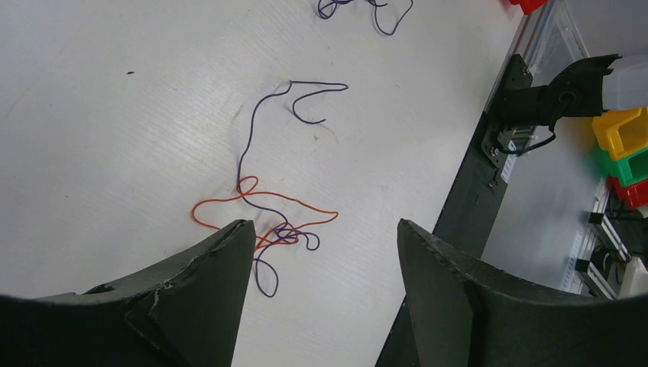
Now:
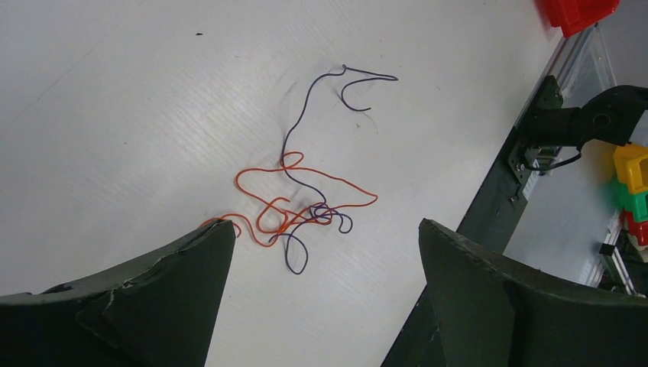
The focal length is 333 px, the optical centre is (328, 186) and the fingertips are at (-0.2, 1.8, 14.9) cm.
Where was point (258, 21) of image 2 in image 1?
[193, 49]
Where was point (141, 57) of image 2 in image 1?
[71, 106]
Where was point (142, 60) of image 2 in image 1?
[73, 109]
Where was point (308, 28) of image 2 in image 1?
[247, 48]
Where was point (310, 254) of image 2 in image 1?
[281, 275]
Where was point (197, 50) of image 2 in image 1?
[131, 89]
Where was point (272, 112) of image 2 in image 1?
[221, 139]
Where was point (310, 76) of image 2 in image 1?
[256, 96]
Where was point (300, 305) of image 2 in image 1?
[279, 326]
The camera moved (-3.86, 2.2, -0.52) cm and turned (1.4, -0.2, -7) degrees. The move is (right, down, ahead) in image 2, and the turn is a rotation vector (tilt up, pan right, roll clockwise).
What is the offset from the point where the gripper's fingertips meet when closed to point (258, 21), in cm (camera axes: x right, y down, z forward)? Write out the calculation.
In image 1: (193, 49)
Lens distortion: small
Corrected for the turn = (193, 49) rotated by (-1.4, 0.2, 7) degrees = (213, 43)
Parallax in x = 213 - 258 = -45 px
Pixels from centre = 213 - 328 = -115 px
Depth = (focal length · move right - pixels from centre · move ahead) / parallax = (333 · (-3.86) - (-115) · (-0.52)) / (-45) = (-1285.38 - 59.8) / (-45) = -1345.18 / (-45) = 29.9 cm
Right of the camera ≈ -6.4 cm
Down from the camera ≈ -14.9 cm
From the fingertips = (right, down, depth) - fingertips = (-6.4, -14.9, 29.9) - (-0.2, 1.8, 14.9) = (-6.2, -16.7, 15.0) cm
Between the fingers? no
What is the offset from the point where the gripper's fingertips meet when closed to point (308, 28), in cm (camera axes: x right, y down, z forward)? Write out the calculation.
In image 1: (247, 48)
Lens distortion: small
Corrected for the turn = (247, 48) rotated by (-1.4, 0.2, 7) degrees = (266, 49)
Parallax in x = 266 - 308 = -42 px
Pixels from centre = 266 - 328 = -62 px
Depth = (focal length · move right - pixels from centre · move ahead) / parallax = (333 · (-3.86) - (-62) · (-0.52)) / (-42) = (-1285.38 - 32.24) / (-42) = -1317.62 / (-42) = 31.4 cm
Right of the camera = (x - centre x) · depth / focal length = (308 - 328) · 31.4 / 333 = -1.9 cm
Down from the camera = (y - centre y) · depth / focal length = (28 - 186) · 31.4 / 333 = -14.9 cm
From the fingertips = (right, down, depth) - fingertips = (-1.9, -14.9, 31.4) - (-0.2, 1.8, 14.9) = (-1.7, -16.7, 16.5) cm
Between the fingers? no
